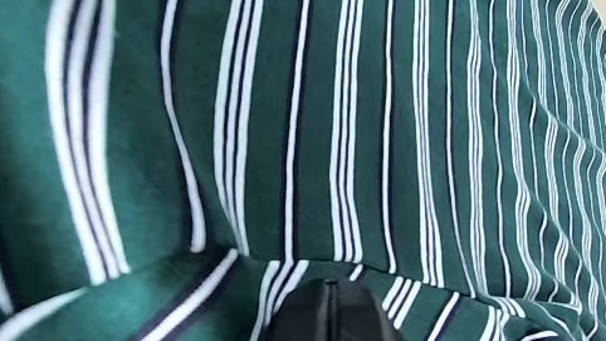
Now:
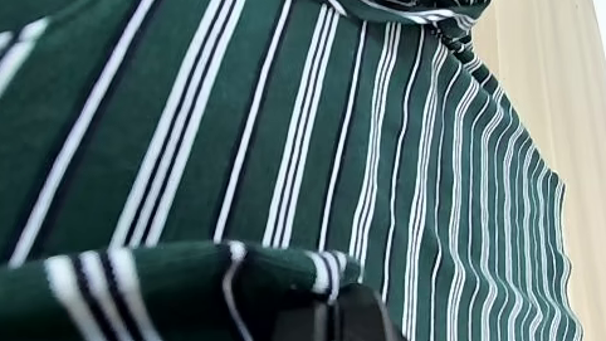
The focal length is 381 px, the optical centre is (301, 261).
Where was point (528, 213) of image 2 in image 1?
[605, 90]
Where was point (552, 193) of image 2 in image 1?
out of view
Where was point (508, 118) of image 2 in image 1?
out of view
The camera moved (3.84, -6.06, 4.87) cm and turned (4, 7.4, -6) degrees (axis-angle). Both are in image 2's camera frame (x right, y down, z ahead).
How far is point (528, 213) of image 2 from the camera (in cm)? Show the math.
In image 1: (605, 90)
Lens distortion: small
Without the rotation = (605, 90) rotated by (-4, -7.4, 6) degrees = (538, 161)
Disparity in y = 161 - 213 = -52 px
Pixels from centre = 161 - 261 = -100 px
Depth = (focal length * move down - pixels from centre * move ahead) / disparity = (381 * (-6.06) - (-100) * 4.87) / (-52) = (-2308.86 - (-487)) / (-52) = -1821.86 / (-52) = 35.0 cm
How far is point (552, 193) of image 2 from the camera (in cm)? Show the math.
In image 1: out of view, so can't triangulate
Estimated depth ≈ 39.6 cm
